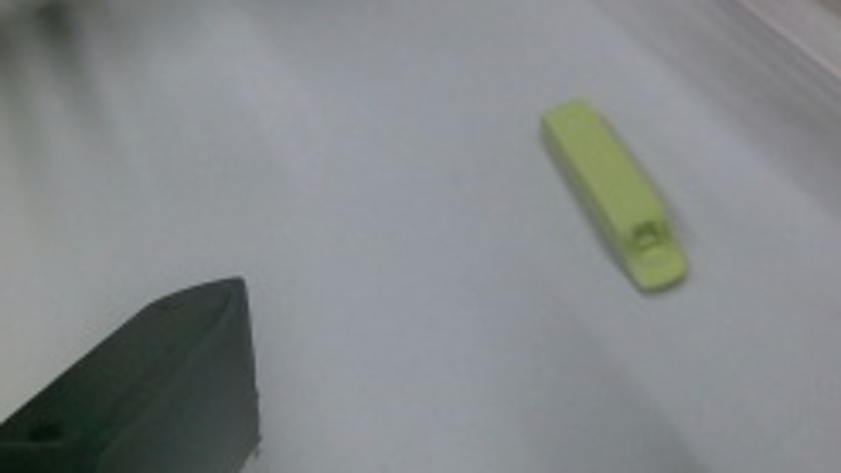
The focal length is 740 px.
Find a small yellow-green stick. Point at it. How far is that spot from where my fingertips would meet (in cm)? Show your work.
Where the fingertips would meet: pixel (557, 321), depth ≈ 11.2 cm
Small yellow-green stick: pixel (614, 195), depth ≈ 18.7 cm
Forward = object depth − fingertip depth = 18.7 − 11.2 = 7.5 cm
Right of the fingertips ≈ 2.1 cm
Down from the fingertips ≈ -2.6 cm
Total distance = √(forward² + right² + down²) = √(7.5² + 2.1² + (-2.6)²) = 8.2 cm
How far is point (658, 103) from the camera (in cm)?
21.8
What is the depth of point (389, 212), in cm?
21.0
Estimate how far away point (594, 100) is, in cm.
22.3
